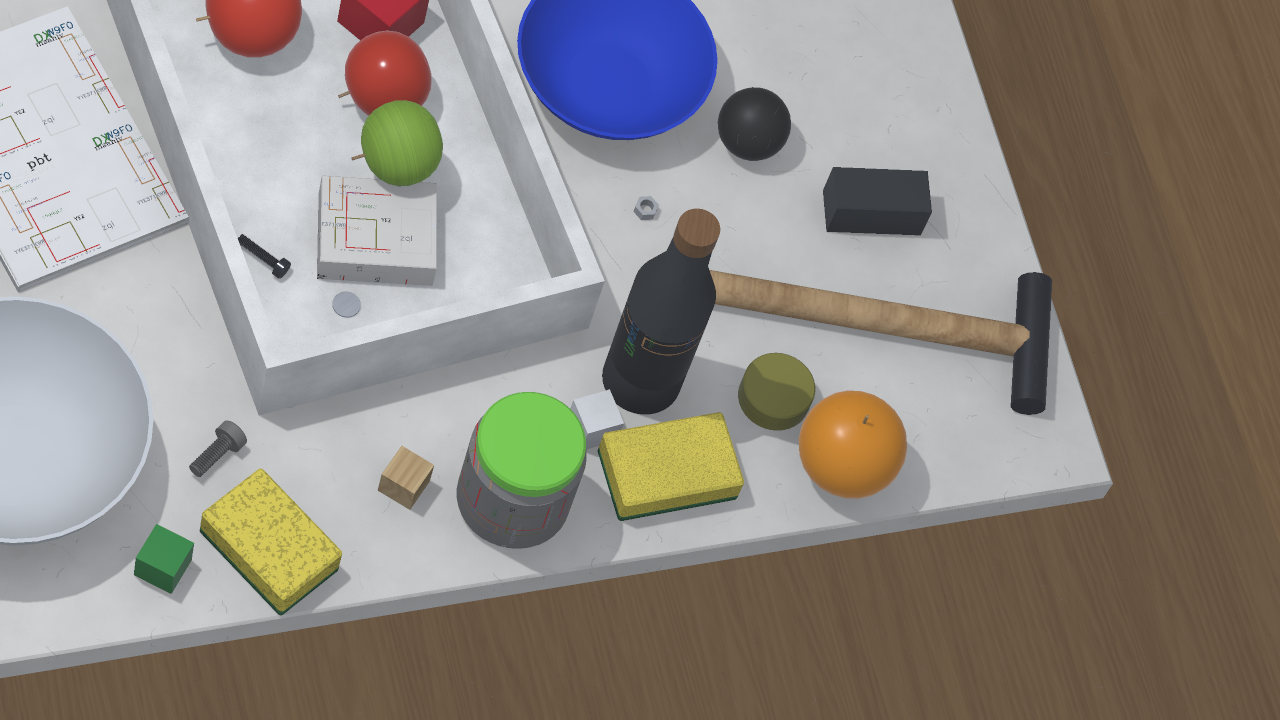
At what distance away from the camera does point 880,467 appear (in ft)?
8.474

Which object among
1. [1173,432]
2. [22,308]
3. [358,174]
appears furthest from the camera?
[1173,432]

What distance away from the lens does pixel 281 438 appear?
2.578 meters

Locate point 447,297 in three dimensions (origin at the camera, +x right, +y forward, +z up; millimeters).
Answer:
(-144, 2651, 47)

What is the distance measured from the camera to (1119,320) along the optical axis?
150.71 inches

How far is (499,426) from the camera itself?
2499mm

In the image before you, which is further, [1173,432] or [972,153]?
[1173,432]

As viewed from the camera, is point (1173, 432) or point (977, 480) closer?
point (977, 480)

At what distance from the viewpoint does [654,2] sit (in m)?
2.772

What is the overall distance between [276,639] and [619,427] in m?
0.978

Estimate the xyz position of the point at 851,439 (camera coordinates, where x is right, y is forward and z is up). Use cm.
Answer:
(15.4, 257.6, -5.8)

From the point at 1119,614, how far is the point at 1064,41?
2.292 ft

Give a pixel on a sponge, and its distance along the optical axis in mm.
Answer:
(270, 541), 2505 mm

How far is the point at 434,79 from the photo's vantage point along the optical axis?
2737mm

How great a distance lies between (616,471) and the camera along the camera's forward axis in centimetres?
258.0

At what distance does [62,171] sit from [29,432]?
215 millimetres

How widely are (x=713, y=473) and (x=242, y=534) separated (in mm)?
348

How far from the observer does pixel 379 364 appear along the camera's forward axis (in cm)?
258.2
